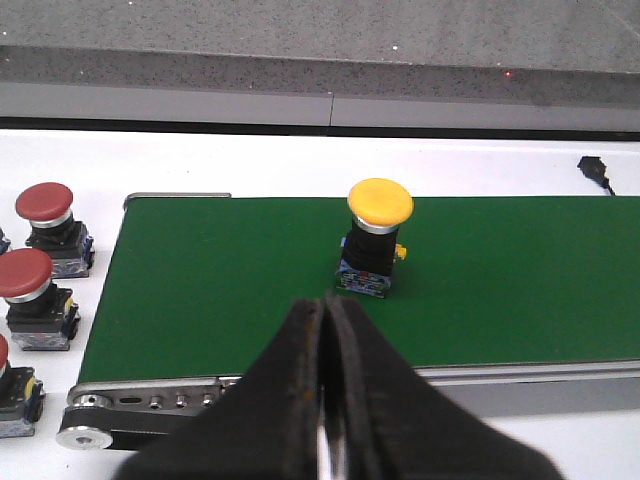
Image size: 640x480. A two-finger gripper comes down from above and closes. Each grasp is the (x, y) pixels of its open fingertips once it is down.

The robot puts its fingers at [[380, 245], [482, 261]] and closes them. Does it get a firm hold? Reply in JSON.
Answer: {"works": false, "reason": "finger_hits_object"}

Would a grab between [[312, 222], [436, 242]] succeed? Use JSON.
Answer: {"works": true}

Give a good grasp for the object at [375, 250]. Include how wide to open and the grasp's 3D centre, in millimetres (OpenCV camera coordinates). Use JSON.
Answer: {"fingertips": [[327, 223], [422, 243]], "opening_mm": 60, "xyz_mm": [33, 10, 306]}

